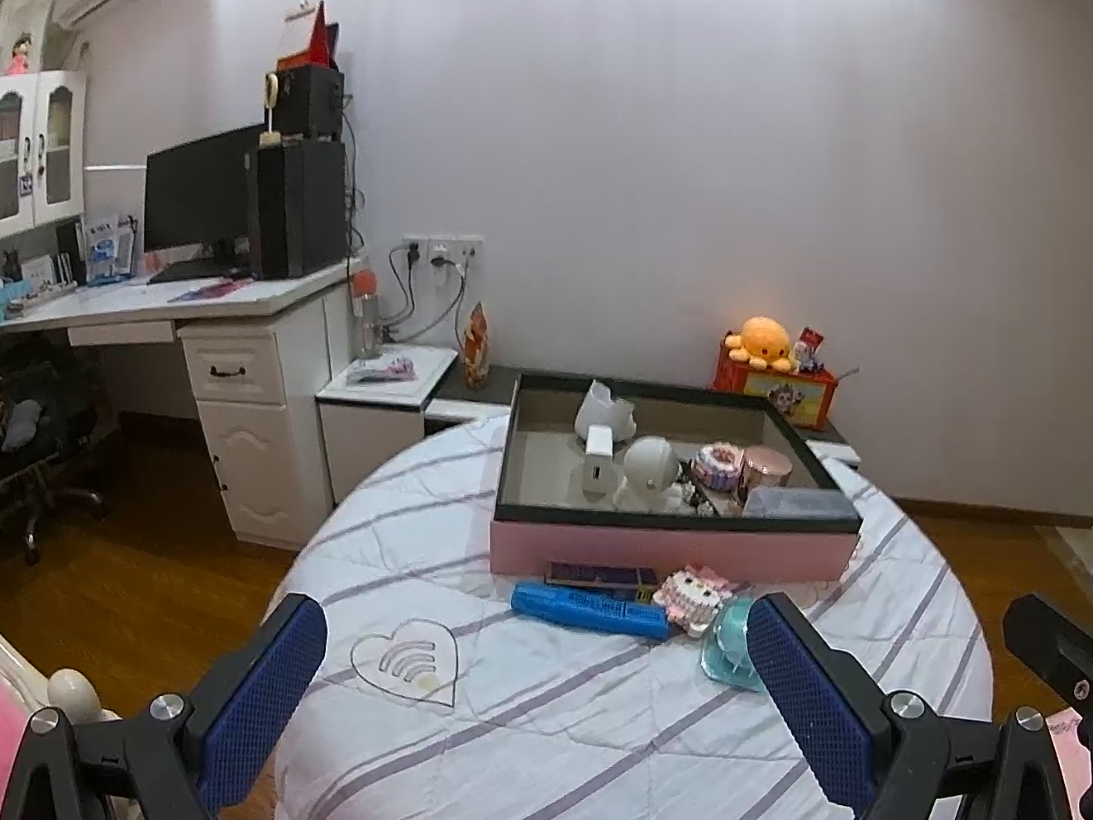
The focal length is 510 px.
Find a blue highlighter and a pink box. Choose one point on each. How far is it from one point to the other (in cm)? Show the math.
Blue highlighter: pixel (560, 605), depth ≈ 31.4 cm
Pink box: pixel (546, 519), depth ≈ 33.5 cm
Gap across the image ≈ 5.4 cm
Depth gap = 33.5 - 31.4 = 2.1 cm
Total distance = sqrt(gap across the image^2 + depth gap^2) = sqrt(5.4^2 + 2.1^2) = 5.8 cm
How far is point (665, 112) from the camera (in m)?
1.159
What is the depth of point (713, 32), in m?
1.012
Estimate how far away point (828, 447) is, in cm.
124.0
